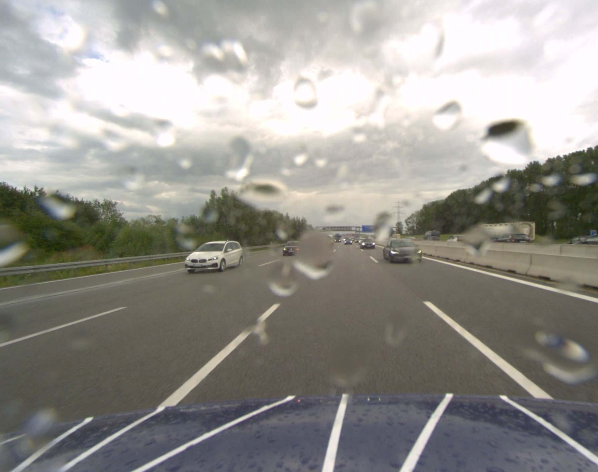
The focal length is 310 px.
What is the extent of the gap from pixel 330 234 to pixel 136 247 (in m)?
49.3

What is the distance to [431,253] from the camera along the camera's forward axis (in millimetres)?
23164

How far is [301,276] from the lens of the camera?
13680 millimetres

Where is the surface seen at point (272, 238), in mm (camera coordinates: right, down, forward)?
(-4886, 560, 65702)

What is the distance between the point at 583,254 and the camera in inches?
491

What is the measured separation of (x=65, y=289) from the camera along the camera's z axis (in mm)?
13405

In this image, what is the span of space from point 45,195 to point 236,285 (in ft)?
194

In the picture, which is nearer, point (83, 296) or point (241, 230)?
point (83, 296)

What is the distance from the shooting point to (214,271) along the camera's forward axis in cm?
1628

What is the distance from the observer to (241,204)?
4978 cm

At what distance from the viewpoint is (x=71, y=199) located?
194ft

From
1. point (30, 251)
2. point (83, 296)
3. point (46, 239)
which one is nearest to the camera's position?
point (83, 296)

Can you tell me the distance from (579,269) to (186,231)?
115 feet

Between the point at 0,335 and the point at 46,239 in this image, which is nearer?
the point at 0,335

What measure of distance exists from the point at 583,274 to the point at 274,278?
10769 mm

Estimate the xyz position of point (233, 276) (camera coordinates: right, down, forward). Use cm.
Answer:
(-293, 193, 1517)

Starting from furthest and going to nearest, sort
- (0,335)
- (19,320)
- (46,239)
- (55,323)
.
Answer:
(46,239) > (19,320) > (55,323) > (0,335)

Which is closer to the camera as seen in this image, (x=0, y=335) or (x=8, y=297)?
(x=0, y=335)

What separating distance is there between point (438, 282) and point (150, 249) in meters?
26.6

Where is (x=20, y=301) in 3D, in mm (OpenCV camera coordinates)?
(-8199, 2002, 10703)

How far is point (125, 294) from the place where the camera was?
11214 millimetres

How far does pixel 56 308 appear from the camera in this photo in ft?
30.9

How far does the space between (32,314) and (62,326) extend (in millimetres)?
2351
